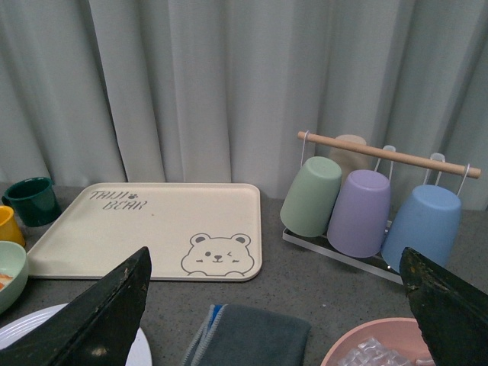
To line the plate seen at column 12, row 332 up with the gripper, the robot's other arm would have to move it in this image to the right.
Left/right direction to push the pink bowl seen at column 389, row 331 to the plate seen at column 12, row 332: left.
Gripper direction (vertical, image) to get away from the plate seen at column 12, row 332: up.
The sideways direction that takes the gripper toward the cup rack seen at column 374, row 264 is right.
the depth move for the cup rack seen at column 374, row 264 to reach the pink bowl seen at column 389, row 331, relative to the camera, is closer
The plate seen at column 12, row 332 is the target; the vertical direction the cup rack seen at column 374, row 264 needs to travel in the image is down.
